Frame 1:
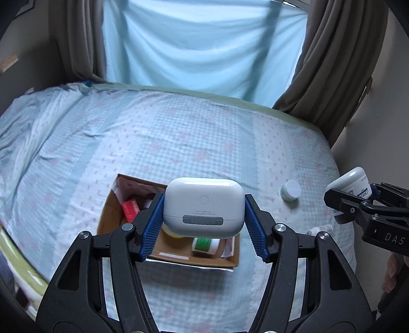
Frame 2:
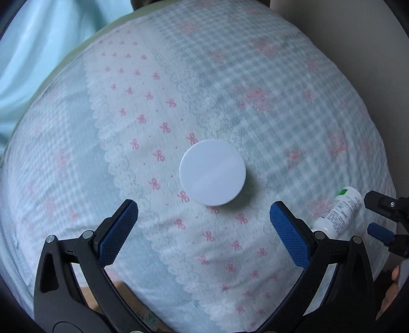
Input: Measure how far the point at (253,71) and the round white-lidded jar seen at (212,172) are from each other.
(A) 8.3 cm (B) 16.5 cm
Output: B
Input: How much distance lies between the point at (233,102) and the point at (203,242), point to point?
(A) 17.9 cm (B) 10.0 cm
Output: A
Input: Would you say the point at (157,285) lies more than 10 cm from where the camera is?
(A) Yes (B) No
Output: A
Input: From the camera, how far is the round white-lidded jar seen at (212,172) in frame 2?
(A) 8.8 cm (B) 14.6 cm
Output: B
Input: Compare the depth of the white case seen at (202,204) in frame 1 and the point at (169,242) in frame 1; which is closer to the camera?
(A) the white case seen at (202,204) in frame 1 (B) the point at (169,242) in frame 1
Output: A
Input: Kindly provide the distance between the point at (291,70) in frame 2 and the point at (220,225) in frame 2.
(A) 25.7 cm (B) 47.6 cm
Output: A
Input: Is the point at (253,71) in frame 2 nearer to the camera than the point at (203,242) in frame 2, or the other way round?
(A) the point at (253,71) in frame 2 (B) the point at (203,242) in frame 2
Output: B
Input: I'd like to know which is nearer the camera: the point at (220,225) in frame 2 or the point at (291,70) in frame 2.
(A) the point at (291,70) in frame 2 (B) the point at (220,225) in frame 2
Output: B
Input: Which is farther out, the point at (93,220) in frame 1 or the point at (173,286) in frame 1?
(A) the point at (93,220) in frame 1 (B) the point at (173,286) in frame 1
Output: A
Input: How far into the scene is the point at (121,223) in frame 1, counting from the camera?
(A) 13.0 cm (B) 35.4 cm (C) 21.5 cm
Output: B
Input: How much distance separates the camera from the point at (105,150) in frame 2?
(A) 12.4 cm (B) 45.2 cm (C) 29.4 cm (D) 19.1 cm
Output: D
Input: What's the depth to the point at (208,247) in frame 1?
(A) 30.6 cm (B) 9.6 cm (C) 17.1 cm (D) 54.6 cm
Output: A
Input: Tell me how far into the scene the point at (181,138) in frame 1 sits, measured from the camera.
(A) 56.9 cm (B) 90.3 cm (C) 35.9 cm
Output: A
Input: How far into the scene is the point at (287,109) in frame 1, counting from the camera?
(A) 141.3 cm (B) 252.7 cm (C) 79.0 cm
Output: C
